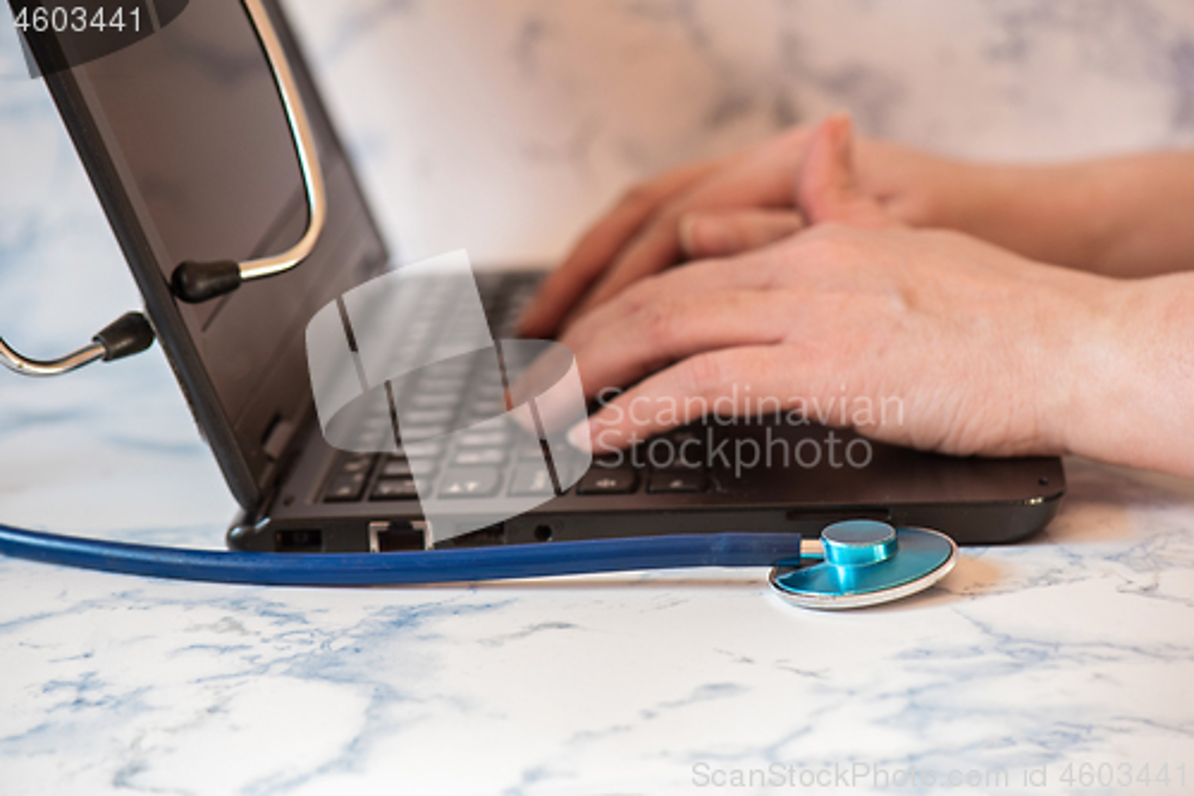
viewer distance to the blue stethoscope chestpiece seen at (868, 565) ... 39.4 centimeters.
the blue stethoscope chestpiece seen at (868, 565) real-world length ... 4.5 centimeters.
